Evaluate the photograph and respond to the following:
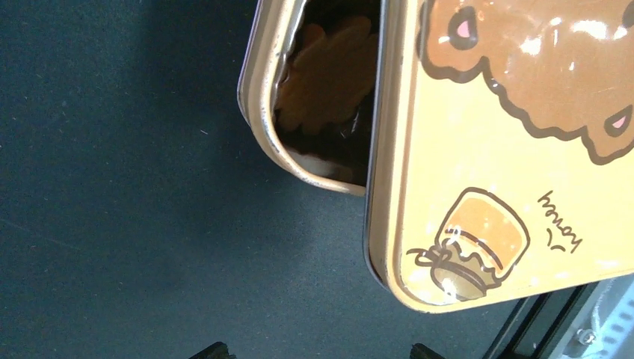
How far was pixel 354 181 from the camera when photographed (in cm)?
8.0

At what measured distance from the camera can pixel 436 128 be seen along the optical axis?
0.07 m

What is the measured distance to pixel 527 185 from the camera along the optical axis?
0.08 metres

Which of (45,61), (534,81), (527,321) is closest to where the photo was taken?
(534,81)

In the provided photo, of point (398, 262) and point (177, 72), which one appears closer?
point (398, 262)

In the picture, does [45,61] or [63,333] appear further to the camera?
[63,333]

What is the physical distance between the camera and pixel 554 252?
0.09 metres

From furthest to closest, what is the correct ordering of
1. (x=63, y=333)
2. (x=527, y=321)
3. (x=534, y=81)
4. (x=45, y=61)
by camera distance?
(x=527, y=321), (x=63, y=333), (x=45, y=61), (x=534, y=81)

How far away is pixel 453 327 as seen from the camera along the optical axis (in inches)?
7.31

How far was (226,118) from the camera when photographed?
0.395 feet

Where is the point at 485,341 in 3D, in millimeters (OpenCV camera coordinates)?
(107, 103, 199)

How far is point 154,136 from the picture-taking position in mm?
114

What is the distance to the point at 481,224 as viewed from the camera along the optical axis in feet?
0.26

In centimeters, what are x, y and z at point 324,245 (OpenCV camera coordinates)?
(0.4, 3.0, 14.7)

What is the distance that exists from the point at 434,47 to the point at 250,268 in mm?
113

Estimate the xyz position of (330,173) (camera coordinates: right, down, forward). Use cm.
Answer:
(0.4, -0.1, 7.8)

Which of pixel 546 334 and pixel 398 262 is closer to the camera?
pixel 398 262

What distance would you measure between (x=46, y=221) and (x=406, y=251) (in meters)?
0.12

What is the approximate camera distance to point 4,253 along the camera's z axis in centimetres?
11.1

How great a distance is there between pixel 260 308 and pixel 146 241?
0.189ft

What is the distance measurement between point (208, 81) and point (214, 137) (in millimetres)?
20

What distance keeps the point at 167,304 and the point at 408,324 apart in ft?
0.41

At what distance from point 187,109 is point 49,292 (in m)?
0.09
